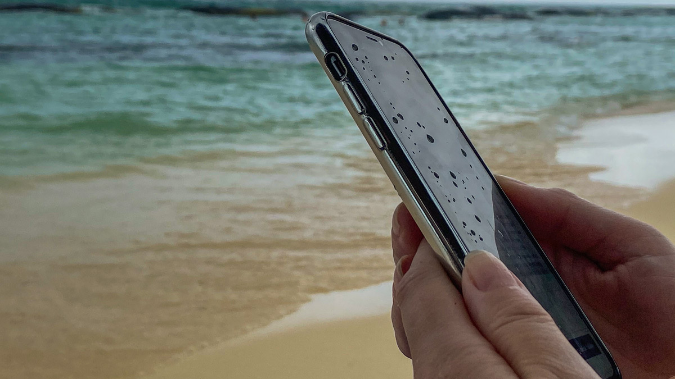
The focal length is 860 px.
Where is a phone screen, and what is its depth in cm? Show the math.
Location: (460, 177)
Endpoints: (338, 21), (608, 377)
Apparent span = √((608 − 338)² + (377 − 21)²) = 447 px
True span ≈ 12.5 cm
Distance from the camera = focal length × true span ÷ apparent span = 860 × 12.5 ÷ 447 = 24.0 cm
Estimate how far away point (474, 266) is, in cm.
20.5
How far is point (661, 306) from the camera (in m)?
0.26
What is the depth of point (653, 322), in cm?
25.9
